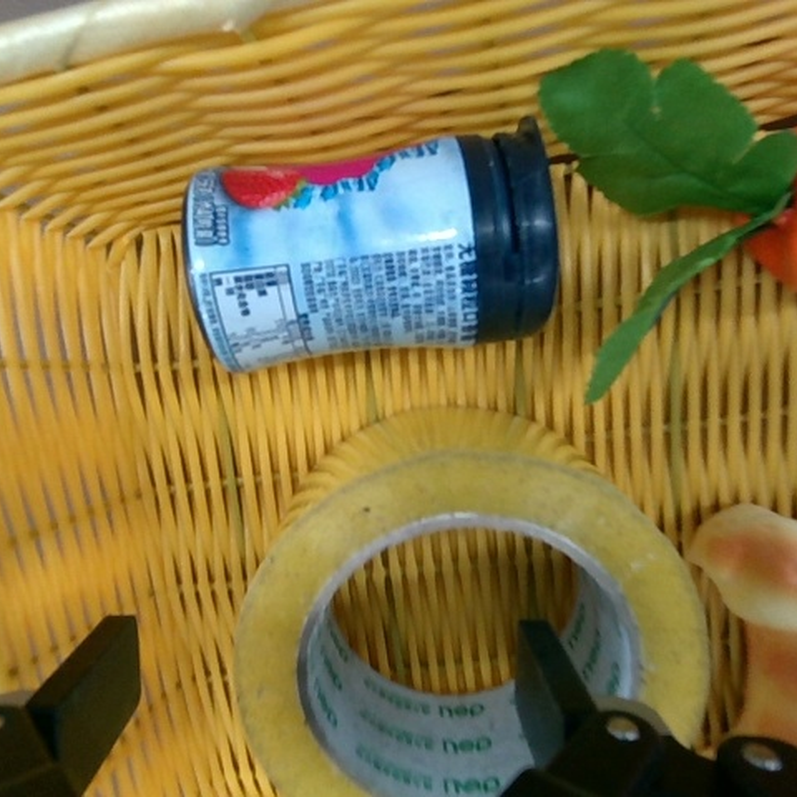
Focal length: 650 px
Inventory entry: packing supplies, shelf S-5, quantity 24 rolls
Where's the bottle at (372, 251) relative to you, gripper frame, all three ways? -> Right by 0.4 inches; up by 3.7 inches; back by 0.8 inches.
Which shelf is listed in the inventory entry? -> Shelf S-5
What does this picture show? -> A yellow woven basket holds a small black-capped bottle with a strawberry on its label, a roll of tape, green artificial-looking leaves and a tan and orange item, with dark gripper jaws at the bottom edge.
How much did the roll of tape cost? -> The photo can't show what the tape cost.
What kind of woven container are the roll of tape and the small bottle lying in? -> Basket
